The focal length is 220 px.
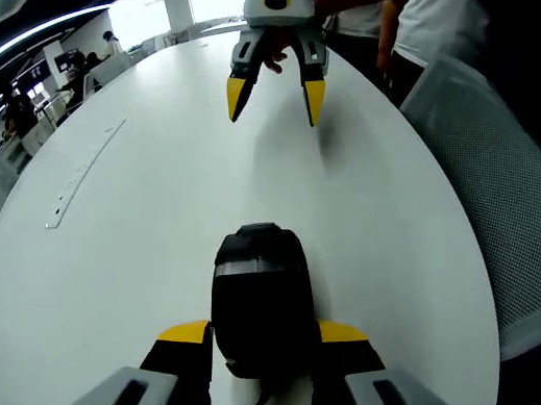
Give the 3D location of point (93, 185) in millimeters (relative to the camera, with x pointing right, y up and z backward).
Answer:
(-281, 34, -266)

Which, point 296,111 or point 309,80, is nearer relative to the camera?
point 309,80

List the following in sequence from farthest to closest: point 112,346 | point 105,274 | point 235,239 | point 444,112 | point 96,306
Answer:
point 444,112 > point 105,274 > point 96,306 > point 112,346 > point 235,239

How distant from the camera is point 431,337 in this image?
118mm

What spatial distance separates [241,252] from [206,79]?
0.550 metres

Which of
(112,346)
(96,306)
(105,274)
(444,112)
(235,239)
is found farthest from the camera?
(444,112)

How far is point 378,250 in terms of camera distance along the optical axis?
174mm

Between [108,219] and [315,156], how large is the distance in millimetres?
265

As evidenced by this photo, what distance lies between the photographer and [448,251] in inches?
6.47

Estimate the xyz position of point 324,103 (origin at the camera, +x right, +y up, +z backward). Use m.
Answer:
(0.092, 0.173, -0.346)

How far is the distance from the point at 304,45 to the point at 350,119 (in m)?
0.151

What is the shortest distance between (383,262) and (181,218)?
0.195 metres

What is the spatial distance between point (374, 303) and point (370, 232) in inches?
2.61

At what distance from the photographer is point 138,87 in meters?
0.584

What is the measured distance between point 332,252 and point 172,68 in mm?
877

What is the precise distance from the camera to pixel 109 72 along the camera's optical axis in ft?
3.091

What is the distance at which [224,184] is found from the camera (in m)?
0.235

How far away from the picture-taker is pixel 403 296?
14.5 centimetres

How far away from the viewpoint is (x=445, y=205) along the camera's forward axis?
199mm

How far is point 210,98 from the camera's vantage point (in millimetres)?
398

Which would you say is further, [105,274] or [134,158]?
[134,158]

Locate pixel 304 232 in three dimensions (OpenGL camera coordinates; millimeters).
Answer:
(30, -26, -191)

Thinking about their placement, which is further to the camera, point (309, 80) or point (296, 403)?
point (309, 80)
